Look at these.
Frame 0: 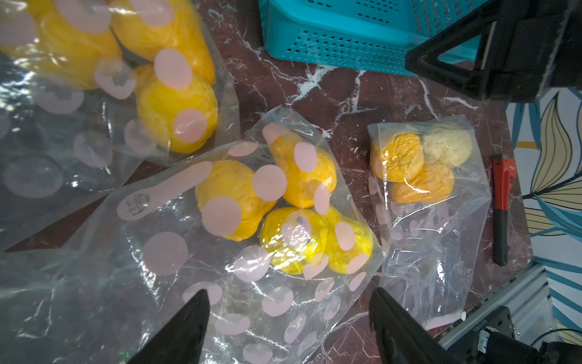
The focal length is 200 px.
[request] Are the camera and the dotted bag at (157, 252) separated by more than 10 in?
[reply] Nope
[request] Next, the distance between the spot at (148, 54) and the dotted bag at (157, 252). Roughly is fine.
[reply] Approximately 5 in
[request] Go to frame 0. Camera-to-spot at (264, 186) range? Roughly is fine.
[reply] Approximately 6 in
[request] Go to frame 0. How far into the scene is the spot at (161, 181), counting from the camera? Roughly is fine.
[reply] Approximately 6 in
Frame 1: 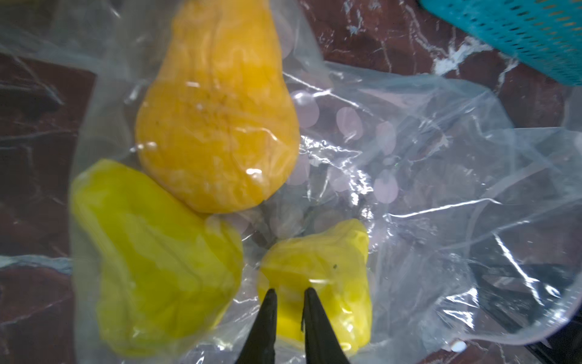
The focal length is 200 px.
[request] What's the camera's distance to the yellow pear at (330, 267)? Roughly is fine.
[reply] Approximately 4 in
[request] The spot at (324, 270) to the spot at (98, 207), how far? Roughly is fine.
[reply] Approximately 4 in
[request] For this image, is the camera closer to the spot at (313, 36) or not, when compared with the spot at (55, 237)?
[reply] Nope
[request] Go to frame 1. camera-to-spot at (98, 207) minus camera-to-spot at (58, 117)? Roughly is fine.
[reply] Approximately -1 in
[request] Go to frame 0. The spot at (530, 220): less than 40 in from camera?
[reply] Yep
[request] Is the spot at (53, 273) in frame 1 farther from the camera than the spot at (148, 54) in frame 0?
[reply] Nope
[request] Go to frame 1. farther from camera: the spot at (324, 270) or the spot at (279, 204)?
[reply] The spot at (279, 204)
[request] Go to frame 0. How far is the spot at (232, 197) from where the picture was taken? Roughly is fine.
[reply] Approximately 6 in
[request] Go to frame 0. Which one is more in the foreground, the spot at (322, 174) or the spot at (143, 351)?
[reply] The spot at (143, 351)
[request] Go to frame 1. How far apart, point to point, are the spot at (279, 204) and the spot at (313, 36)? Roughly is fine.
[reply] Approximately 5 in
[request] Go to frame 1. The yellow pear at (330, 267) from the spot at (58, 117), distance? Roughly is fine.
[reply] Approximately 6 in
